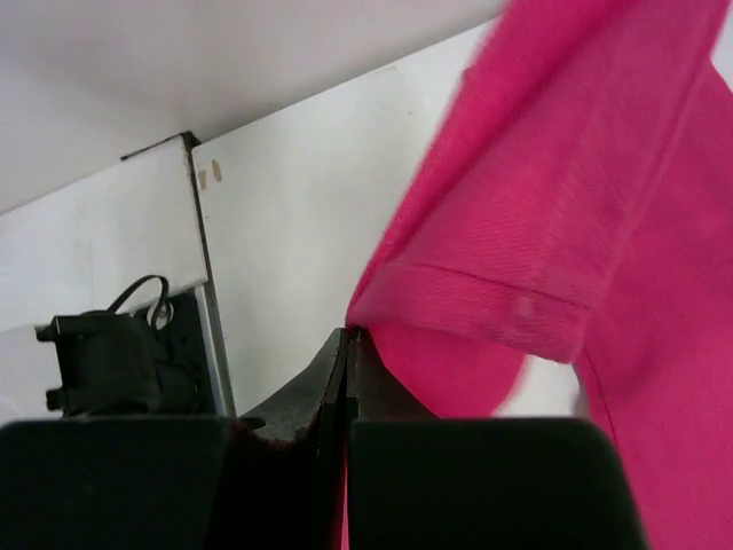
the depth at point 628,270?
13.7 inches or so.

Is the separation between point 132,359 and the camera under 17 inches? Answer yes or no.
Yes

Point 155,152 or point 127,400, farther from camera?
The farther one is point 155,152.

